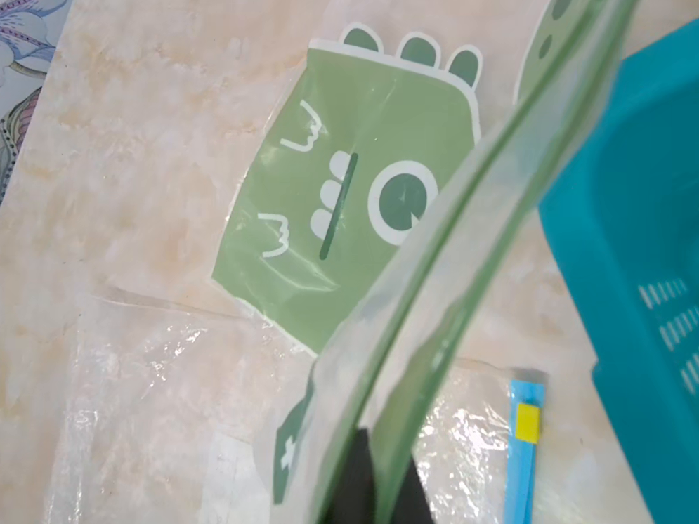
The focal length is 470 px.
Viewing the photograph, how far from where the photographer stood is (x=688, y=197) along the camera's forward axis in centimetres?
15.8

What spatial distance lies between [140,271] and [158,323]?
0.142 ft

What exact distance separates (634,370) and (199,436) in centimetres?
27.3

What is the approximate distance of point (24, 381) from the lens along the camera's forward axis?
42.5cm

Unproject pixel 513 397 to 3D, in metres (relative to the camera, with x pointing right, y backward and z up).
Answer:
(0.076, -0.218, -0.056)

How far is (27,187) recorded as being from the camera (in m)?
0.468

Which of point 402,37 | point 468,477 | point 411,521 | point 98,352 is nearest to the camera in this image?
point 411,521

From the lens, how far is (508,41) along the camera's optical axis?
0.767 ft

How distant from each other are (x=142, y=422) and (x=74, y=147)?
0.794 ft

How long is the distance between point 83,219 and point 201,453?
0.218 m

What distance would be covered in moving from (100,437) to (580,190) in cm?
36.7

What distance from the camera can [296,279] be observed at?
11.47 inches

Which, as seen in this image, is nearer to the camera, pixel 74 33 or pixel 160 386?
pixel 160 386

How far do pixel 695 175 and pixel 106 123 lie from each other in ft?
1.412

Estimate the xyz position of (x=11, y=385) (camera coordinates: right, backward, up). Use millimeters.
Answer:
(-279, -435, -92)

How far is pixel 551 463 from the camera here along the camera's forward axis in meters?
0.211

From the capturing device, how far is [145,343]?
354 mm

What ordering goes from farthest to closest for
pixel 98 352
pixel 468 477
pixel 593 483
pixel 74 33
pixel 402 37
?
pixel 74 33 > pixel 98 352 > pixel 402 37 > pixel 468 477 > pixel 593 483

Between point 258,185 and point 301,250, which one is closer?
point 301,250

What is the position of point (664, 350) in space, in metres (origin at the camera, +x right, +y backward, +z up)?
(0.076, -0.111, -0.020)

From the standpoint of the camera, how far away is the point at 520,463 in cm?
21.5

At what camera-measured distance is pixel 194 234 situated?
0.342 m

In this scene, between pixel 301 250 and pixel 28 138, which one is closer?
pixel 301 250
